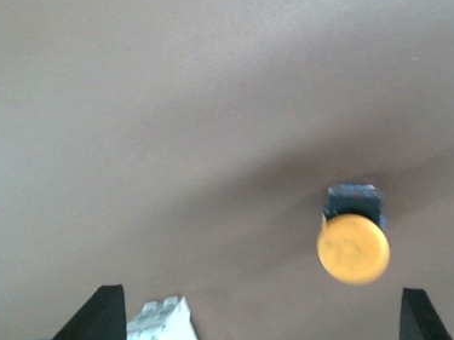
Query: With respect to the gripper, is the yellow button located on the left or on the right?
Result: right
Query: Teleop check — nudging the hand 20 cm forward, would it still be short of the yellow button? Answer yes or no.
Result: no
